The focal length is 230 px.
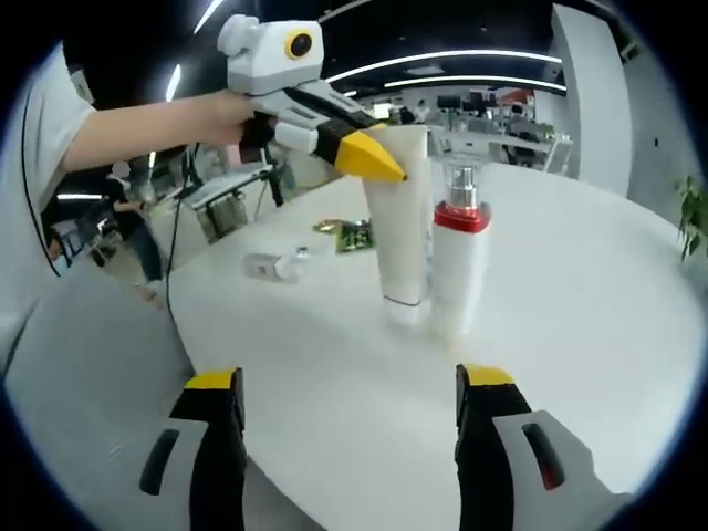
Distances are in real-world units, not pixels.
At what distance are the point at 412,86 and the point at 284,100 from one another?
20.233 ft

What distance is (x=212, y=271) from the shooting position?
1.400ft

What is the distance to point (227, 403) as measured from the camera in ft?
0.239

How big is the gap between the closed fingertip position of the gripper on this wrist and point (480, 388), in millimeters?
67

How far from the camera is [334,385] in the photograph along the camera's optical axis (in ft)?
0.633

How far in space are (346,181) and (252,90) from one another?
0.702 meters

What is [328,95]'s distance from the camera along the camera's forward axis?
0.542 ft

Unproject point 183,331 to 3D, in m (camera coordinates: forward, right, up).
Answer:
(0.286, -0.257, -0.099)

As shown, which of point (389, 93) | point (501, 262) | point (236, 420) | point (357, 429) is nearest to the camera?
point (236, 420)

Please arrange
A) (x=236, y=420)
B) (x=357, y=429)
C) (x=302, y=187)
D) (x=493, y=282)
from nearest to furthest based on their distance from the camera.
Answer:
1. (x=236, y=420)
2. (x=357, y=429)
3. (x=493, y=282)
4. (x=302, y=187)

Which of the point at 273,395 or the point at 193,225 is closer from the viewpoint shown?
the point at 273,395

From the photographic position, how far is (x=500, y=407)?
0.197ft

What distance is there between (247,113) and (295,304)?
232 millimetres

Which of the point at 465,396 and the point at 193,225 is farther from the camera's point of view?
the point at 193,225

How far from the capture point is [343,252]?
0.386 metres

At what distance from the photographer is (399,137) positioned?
142 millimetres

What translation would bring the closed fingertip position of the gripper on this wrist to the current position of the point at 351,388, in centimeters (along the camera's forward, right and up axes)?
(6.0, -1.0, -5.2)

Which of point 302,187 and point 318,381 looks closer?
point 318,381

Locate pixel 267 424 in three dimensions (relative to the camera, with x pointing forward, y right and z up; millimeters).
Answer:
(164, -73, -139)

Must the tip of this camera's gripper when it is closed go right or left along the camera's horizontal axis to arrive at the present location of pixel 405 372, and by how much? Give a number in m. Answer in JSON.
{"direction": "right", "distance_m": 0.038}

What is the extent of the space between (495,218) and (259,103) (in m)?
0.443

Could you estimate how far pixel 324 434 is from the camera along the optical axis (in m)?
0.154

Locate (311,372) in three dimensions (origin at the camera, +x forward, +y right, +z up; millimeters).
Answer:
(209, -37, -102)

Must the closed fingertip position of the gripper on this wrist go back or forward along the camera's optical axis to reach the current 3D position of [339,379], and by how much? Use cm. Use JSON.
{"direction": "forward", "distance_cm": 6.9}

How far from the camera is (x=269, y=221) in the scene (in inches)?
23.71

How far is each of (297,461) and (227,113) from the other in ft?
0.989

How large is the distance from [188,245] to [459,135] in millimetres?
2841
